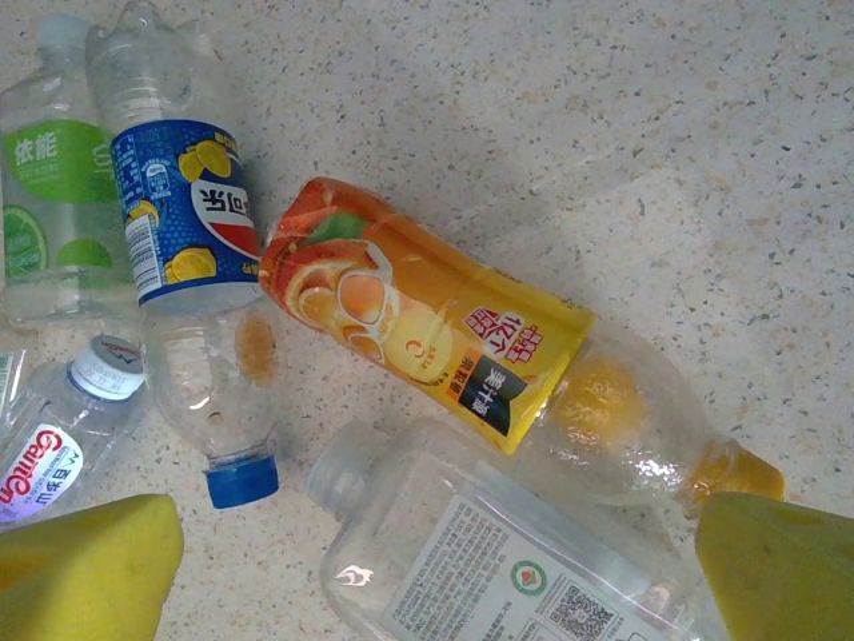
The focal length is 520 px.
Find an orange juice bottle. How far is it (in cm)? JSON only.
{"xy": [591, 414], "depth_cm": 16.9}
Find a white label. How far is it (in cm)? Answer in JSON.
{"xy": [46, 468], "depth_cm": 25.0}
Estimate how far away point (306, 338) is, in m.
0.266
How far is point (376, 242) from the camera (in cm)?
19.5
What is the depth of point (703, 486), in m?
0.171
